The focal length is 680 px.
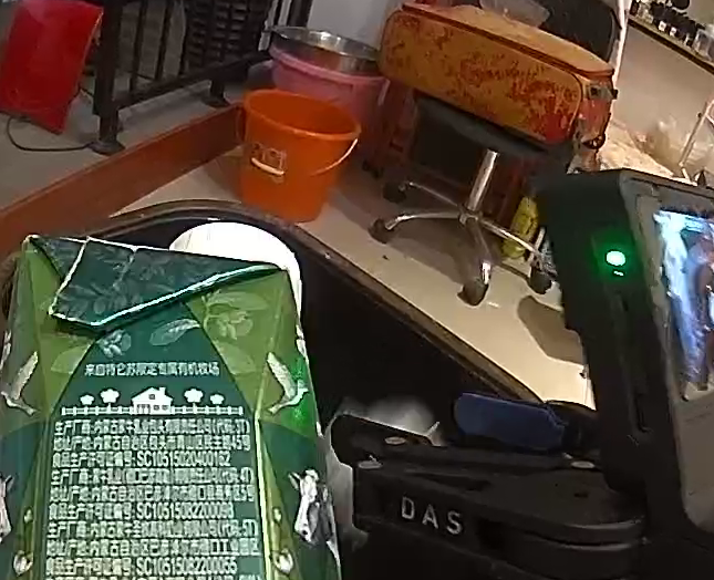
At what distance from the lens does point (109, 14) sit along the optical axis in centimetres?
125.7

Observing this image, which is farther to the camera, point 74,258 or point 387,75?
point 387,75

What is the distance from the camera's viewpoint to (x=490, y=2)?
62.75 inches

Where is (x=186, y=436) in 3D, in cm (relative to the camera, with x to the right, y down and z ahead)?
(-2.2, 1.9, 8.6)

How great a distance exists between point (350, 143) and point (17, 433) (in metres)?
1.537

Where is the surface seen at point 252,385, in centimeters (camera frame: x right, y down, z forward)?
(-1.5, 1.3, 9.5)

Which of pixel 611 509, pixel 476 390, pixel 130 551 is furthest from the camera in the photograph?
pixel 476 390

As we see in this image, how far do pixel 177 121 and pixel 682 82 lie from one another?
141.5 centimetres

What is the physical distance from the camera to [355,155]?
2.031 meters

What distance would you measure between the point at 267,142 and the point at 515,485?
4.767ft

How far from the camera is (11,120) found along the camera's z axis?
4.741ft

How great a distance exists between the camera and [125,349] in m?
0.092

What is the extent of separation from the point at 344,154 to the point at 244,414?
1541 millimetres

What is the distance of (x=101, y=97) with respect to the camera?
1.331 m

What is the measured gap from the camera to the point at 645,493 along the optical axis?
0.447 feet

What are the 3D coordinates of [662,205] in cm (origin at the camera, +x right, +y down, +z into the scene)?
(7.2, -2.1, 14.7)

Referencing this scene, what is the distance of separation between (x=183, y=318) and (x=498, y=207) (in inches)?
72.43

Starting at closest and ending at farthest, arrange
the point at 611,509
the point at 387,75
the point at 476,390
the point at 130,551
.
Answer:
the point at 130,551 < the point at 611,509 < the point at 476,390 < the point at 387,75

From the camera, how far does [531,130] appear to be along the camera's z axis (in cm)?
140.0

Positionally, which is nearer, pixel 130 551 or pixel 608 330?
pixel 130 551

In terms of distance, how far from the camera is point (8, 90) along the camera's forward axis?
4.714 ft

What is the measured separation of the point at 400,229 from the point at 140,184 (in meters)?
0.675

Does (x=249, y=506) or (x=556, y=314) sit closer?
(x=249, y=506)
